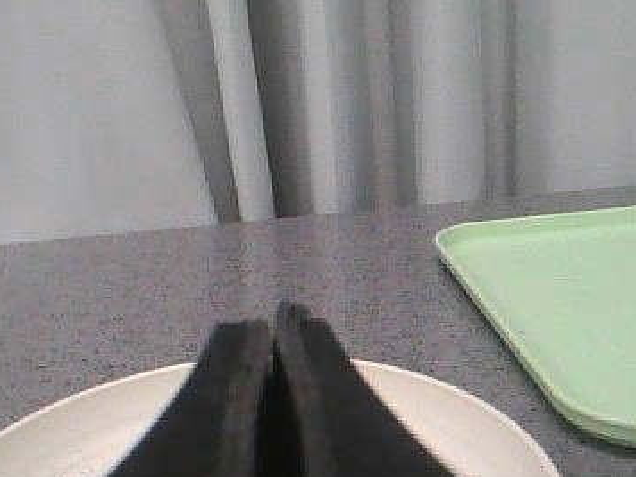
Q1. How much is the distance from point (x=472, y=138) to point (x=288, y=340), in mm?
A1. Somewhere around 577mm.

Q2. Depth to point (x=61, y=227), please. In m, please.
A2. I'd say 0.658m.

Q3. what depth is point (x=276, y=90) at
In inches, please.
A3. 25.8in.

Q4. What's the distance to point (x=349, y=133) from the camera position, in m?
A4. About 0.665m from the camera.

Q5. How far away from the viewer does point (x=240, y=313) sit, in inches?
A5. 19.3in.

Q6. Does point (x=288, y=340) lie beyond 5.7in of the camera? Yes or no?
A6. no

